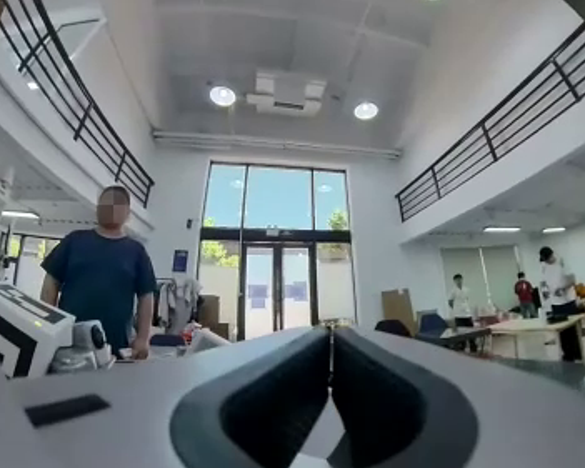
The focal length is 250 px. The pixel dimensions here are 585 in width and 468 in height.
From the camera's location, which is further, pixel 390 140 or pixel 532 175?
pixel 390 140

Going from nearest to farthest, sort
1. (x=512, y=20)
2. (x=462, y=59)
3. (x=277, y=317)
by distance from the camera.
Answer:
(x=512, y=20) < (x=462, y=59) < (x=277, y=317)

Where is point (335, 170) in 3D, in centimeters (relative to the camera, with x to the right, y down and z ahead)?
(108.8, -161.2, 617.6)

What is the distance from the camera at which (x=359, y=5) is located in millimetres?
3396

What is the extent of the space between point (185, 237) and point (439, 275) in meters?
6.010

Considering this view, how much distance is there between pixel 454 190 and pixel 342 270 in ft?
9.786

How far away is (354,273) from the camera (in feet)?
18.294

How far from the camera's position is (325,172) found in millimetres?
6194

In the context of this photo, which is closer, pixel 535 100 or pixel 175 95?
pixel 535 100

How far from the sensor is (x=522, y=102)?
91.78 inches

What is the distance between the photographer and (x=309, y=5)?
11.505ft

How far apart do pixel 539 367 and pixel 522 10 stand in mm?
5185

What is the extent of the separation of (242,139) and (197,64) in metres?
1.974

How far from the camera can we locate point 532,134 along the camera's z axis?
7.260ft

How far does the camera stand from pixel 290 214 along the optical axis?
232.07 inches

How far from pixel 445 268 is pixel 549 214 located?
2895mm

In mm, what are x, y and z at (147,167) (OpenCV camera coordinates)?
(-3238, -1390, 5155)

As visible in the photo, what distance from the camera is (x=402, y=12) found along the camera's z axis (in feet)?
11.017

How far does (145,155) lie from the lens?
5025mm

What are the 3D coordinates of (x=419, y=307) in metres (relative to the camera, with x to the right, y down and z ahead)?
(2.913, 1.792, 5.380)

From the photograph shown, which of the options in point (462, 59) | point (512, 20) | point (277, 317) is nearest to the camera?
point (512, 20)

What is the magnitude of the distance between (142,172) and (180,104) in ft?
7.142

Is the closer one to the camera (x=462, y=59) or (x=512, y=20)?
(x=512, y=20)
